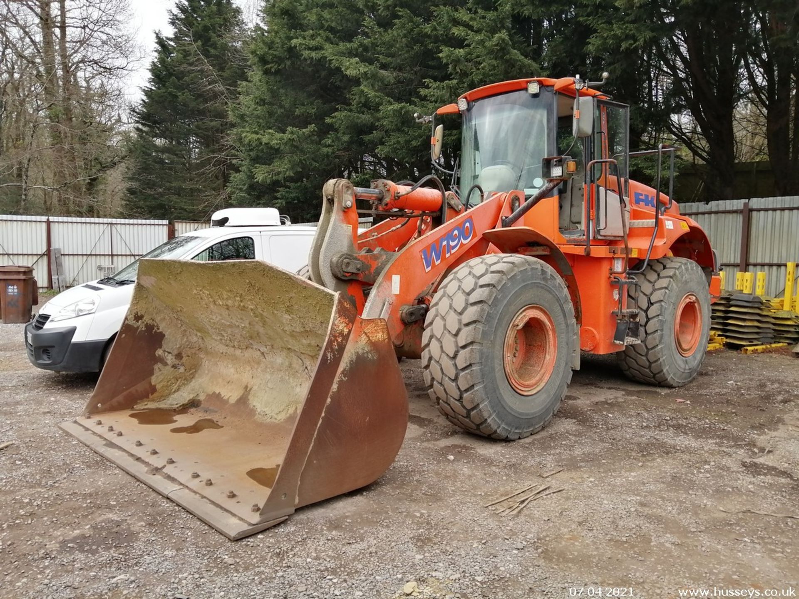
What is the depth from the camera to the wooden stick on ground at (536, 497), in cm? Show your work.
Edge pixels: (504, 516), (556, 488)
True size parallel to the image plane ≈ 32.1 cm
Size in pixels = √((556 - 504)² + (516 - 488)²) = 59 px
Focal length ≈ 620 px
Depth = focal length · true size / size in pixels = 620 · 32.1 / 59 = 337.3 cm
